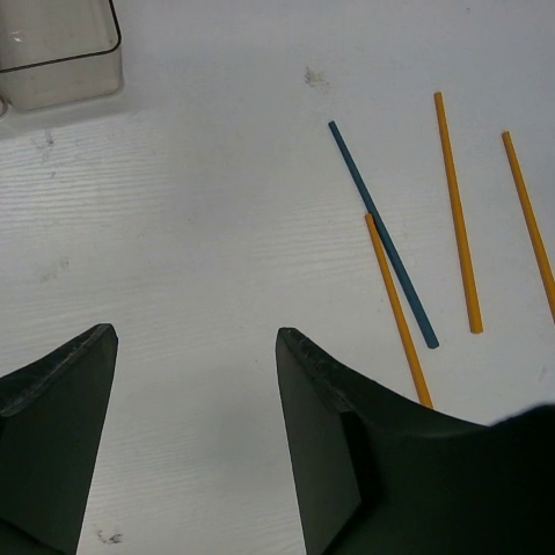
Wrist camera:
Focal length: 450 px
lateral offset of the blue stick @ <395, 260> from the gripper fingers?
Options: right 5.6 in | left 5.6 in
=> right 5.6 in
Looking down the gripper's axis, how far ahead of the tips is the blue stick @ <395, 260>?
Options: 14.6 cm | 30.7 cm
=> 14.6 cm
